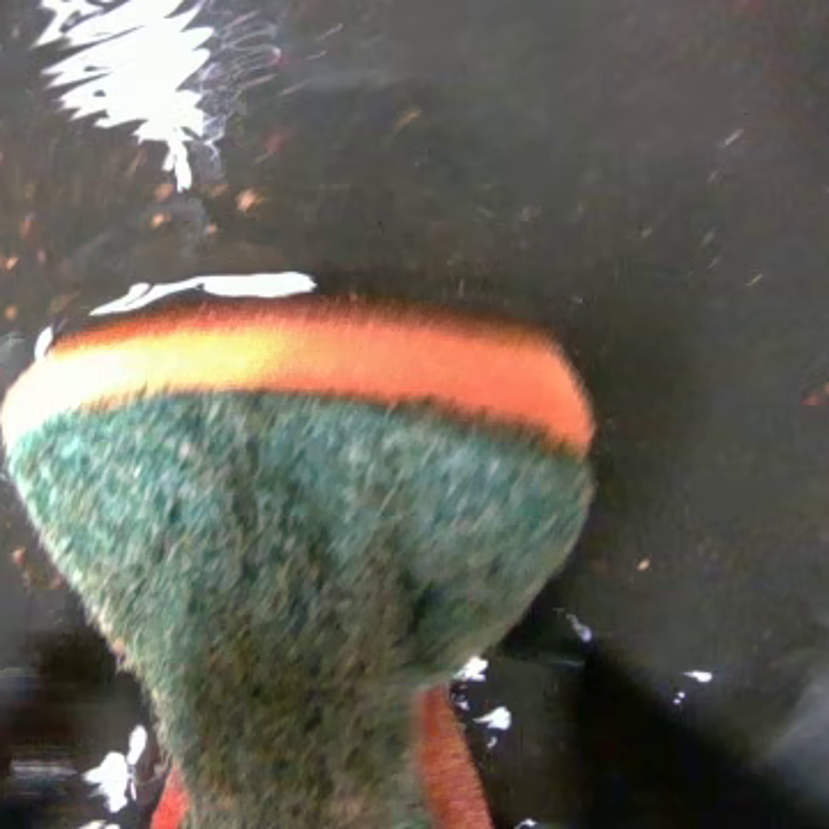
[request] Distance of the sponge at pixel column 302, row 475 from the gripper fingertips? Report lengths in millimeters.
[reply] 38 mm
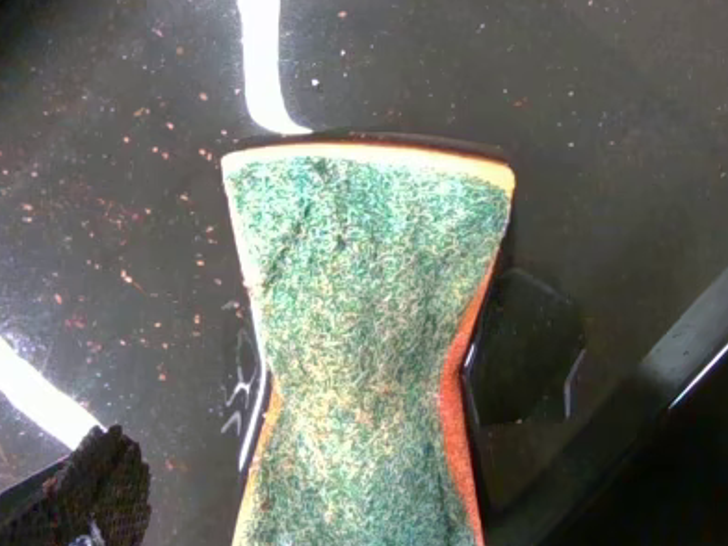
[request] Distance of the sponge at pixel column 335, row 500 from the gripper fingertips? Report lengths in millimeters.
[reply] 35 mm
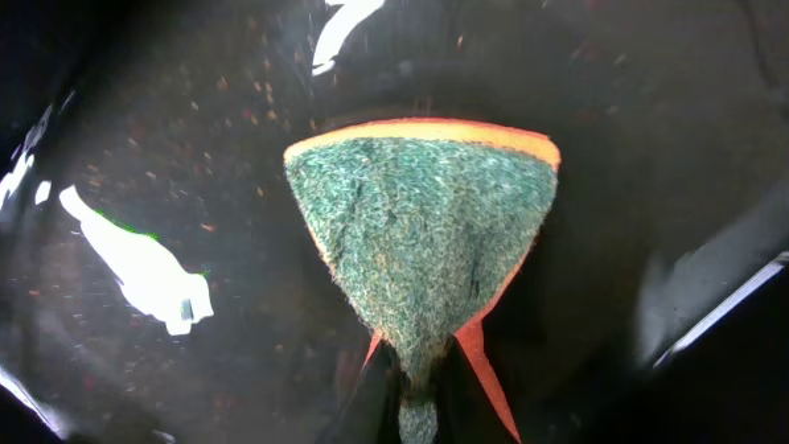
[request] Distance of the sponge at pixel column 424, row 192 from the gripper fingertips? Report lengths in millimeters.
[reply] 37 mm
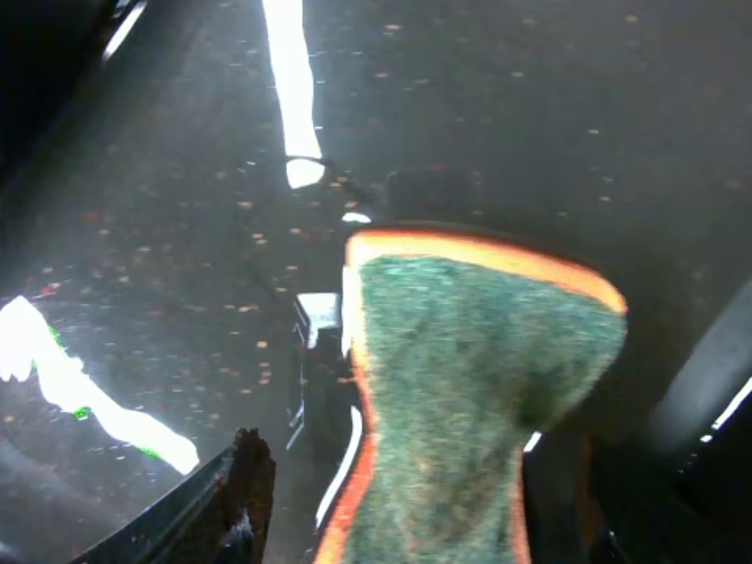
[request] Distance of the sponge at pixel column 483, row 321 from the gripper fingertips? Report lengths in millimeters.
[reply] 33 mm
